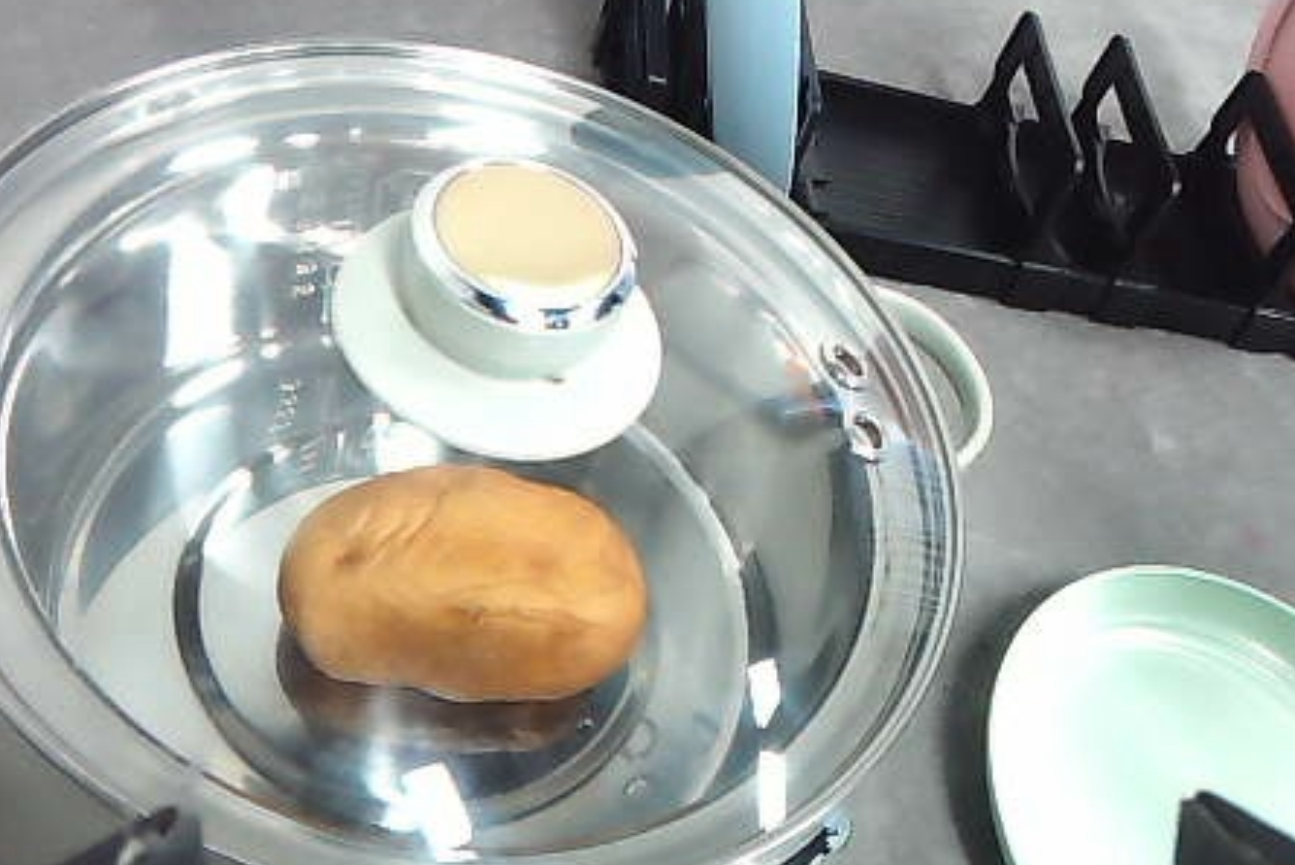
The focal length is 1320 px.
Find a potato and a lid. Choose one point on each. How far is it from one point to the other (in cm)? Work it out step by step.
Potato: pixel (472, 583), depth ≈ 33.0 cm
Lid: pixel (129, 385), depth ≈ 34.4 cm
Gap across the image ≈ 10.4 cm
Depth gap = 34.4 - 33.0 = 1.4 cm
Distance = √(gap across the image² + depth gap²) = √(10.4² + 1.4²) = 10.5 cm
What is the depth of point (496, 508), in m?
0.34
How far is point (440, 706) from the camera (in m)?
0.38
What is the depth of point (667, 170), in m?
0.38
